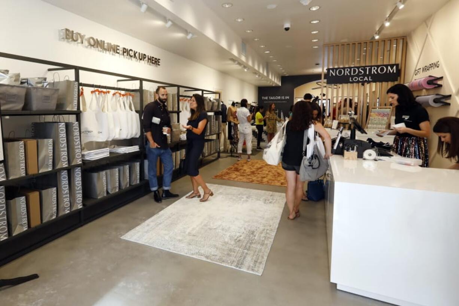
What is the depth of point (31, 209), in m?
2.527
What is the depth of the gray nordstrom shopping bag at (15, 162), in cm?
233.6
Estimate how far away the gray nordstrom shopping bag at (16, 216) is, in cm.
238.3
